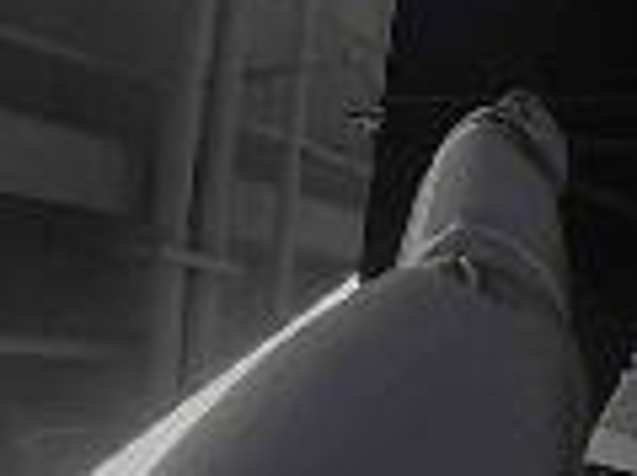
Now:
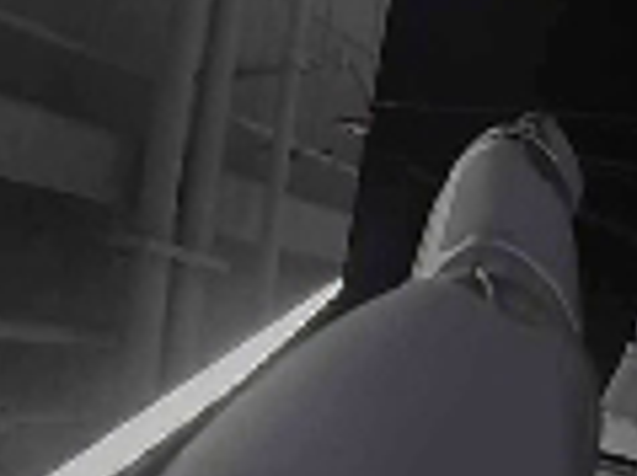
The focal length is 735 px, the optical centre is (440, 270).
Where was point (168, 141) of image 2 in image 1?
[179, 148]
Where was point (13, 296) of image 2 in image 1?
[29, 312]
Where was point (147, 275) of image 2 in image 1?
[163, 283]
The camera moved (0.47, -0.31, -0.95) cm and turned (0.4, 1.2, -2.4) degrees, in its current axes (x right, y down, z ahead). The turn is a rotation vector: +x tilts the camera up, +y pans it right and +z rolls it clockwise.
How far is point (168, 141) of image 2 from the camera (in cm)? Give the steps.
Same point in image 1: (179, 148)
Lens distortion: too large to triangulate
Depth by eye ≈ 202.5 cm
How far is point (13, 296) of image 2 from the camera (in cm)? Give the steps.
Same point in image 1: (29, 312)
Lens distortion: too large to triangulate
Depth by eye ≈ 209.3 cm
